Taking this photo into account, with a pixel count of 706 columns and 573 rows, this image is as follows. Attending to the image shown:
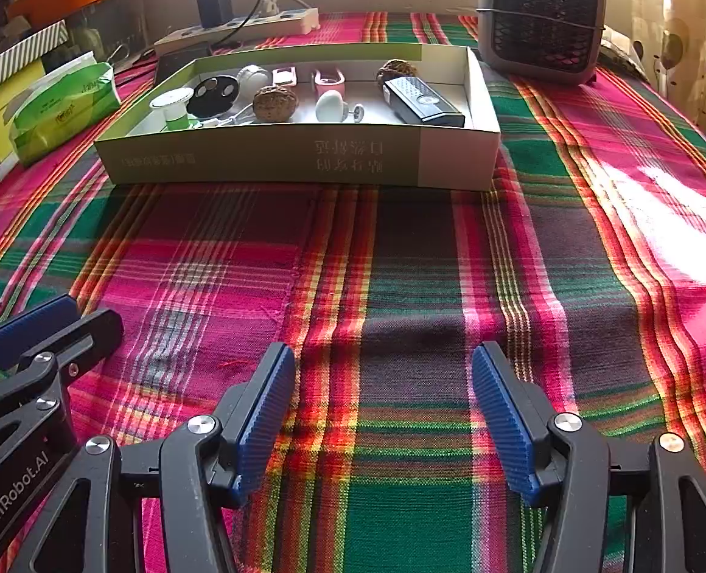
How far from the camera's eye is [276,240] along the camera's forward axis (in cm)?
16.8

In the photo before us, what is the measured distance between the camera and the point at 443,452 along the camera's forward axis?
10.5 cm

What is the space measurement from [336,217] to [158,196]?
11.4 centimetres

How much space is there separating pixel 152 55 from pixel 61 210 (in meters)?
0.435

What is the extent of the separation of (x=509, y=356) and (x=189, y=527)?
0.364ft

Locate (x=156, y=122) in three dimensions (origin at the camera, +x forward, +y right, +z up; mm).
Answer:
(242, -156, 123)

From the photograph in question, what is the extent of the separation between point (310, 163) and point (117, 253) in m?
0.115

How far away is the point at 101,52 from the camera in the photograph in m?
0.433

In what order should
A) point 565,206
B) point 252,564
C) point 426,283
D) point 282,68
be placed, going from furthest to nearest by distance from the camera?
1. point 282,68
2. point 565,206
3. point 426,283
4. point 252,564

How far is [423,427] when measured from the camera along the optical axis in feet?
0.365

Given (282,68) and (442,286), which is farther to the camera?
(282,68)

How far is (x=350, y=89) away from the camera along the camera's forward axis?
0.263 m

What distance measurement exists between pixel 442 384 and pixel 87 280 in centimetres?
17.9

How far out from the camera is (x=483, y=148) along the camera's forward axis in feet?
0.515

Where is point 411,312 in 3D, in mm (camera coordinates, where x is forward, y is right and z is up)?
(139, 22, -10)

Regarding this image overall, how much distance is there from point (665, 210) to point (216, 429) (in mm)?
244

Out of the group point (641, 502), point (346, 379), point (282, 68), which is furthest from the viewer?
point (282, 68)

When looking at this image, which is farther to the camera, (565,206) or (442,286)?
(565,206)

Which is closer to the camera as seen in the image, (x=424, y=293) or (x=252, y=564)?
(x=252, y=564)

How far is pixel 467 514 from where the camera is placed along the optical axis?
0.092 metres

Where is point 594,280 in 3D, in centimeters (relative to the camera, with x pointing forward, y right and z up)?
(13.9, 10.5, 0.1)

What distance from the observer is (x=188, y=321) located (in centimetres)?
14.3

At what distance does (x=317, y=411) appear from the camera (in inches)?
4.66
